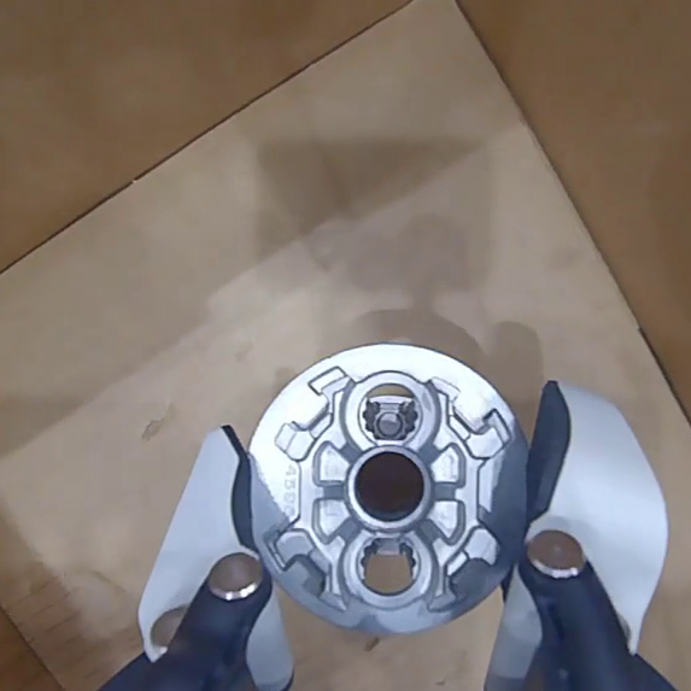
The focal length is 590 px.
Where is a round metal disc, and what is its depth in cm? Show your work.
Location: (446, 489)
Opposite edges: (388, 344), (388, 633)
Size in the image = 633 - 344 = 289 px
True size ≈ 5.5 cm
Depth = focal length × true size / size in the image = 590 × 5.5 / 289 = 11.2 cm
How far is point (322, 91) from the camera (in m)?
0.165
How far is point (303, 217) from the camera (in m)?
0.171
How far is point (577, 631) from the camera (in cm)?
7.5
